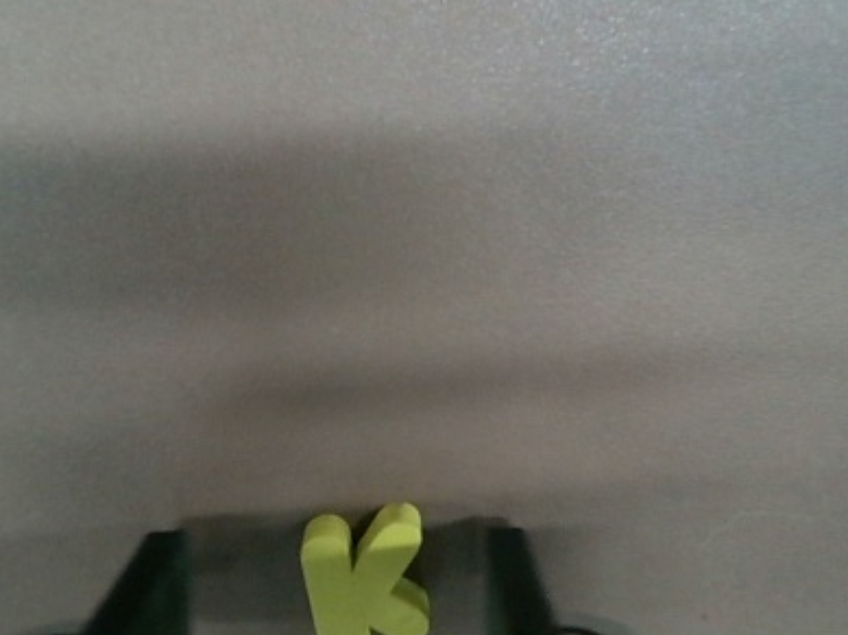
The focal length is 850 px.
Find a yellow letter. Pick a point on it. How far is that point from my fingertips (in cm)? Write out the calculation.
Where the fingertips would meet: at (337, 569), depth ~ 16.4 cm
Yellow letter: at (367, 594), depth ~ 15.1 cm
Forward = object depth - fingertip depth = 15.1 - 16.4 = -1.3 cm
Right of the fingertips ~ 0.6 cm
Down from the fingertips ~ 0.0 cm
Total distance = sqrt(forward**2 + right**2 + down**2) = sqrt((-1.3)**2 + 0.6**2 + 0.0**2) = 1.4 cm
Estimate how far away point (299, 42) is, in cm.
13.9
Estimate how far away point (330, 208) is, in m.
0.144
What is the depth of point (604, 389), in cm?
15.1
